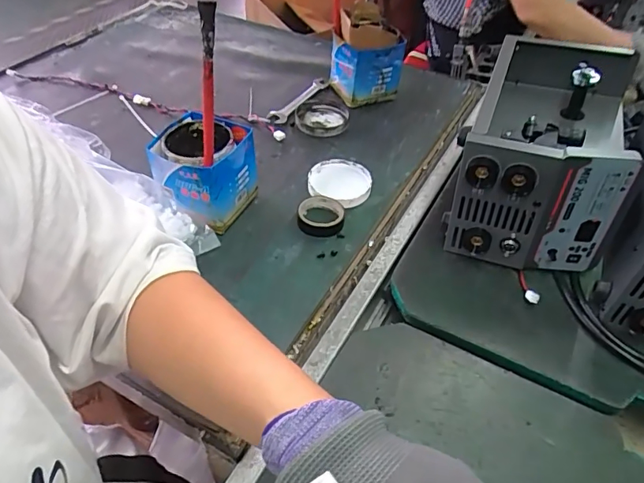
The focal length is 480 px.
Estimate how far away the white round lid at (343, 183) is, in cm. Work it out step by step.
Edge pixels: (307, 183), (372, 183)
True span ≈ 9.1 cm
Span in the image = 372 − 307 = 65 px
Depth = focal length × true span / span in the image = 480 × 9.1 / 65 = 67.2 cm
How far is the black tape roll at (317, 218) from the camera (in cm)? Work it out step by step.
Edge pixels: (296, 216), (344, 216)
True span ≈ 6.1 cm
Span in the image = 344 − 296 = 48 px
Depth = focal length × true span / span in the image = 480 × 6.1 / 48 = 61.0 cm
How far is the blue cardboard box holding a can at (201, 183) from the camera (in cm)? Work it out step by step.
Edge pixels: (168, 125), (253, 199)
True span ≈ 14.1 cm
Span in the image = √((253 − 168)² + (199 − 125)²) = 113 px
Depth = focal length × true span / span in the image = 480 × 14.1 / 113 = 59.9 cm
